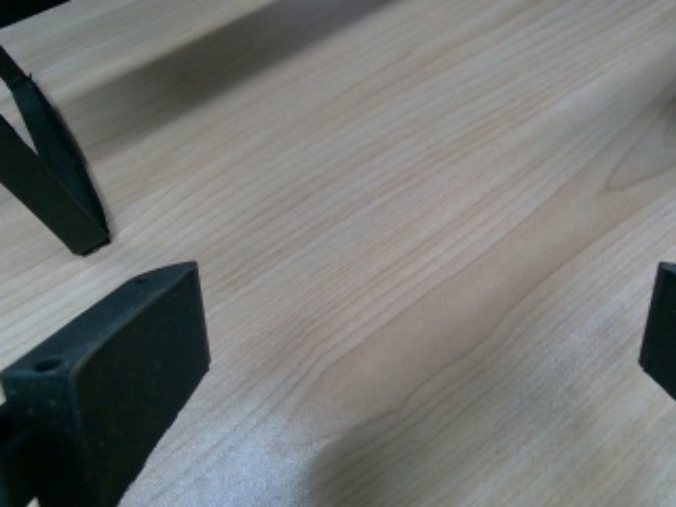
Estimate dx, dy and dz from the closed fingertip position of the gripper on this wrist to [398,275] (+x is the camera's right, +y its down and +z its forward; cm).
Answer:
(0.0, 0.1, 3.9)

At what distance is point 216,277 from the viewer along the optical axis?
0.167 meters

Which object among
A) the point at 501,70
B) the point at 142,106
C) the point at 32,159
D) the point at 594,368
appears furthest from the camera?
the point at 142,106

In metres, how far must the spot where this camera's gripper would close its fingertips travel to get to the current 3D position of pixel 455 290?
0.035

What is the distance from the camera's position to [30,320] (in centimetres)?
17.4

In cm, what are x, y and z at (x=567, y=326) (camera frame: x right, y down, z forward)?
(6.6, 2.1, 12.6)

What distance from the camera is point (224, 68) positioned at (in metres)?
0.266

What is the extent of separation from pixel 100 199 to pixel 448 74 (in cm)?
17.0

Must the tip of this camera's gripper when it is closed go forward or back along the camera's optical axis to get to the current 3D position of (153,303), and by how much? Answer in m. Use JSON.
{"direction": "back", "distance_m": 0.035}

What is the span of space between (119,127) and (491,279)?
0.688 ft

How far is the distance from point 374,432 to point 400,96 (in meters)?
0.154

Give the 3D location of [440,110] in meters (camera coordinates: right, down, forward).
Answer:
(0.046, -0.063, 0.200)

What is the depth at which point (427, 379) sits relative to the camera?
126mm

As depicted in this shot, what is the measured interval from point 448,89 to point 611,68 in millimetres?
72

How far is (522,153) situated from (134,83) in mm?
228

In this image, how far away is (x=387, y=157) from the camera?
188 millimetres

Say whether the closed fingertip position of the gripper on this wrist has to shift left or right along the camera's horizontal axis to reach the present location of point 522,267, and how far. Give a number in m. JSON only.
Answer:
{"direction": "right", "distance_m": 0.039}

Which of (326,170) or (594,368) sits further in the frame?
(326,170)

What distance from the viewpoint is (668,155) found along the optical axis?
15.6cm

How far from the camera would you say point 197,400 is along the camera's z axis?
137mm

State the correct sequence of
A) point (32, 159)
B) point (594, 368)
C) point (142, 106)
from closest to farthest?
point (594, 368) < point (32, 159) < point (142, 106)

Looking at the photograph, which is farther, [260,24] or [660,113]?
[260,24]

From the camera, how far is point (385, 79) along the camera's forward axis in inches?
8.84

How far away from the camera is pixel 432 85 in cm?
21.3

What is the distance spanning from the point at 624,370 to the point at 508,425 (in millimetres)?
35

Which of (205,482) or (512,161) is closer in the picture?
(205,482)

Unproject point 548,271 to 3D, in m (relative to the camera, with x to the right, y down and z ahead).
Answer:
(0.066, 0.006, 0.138)
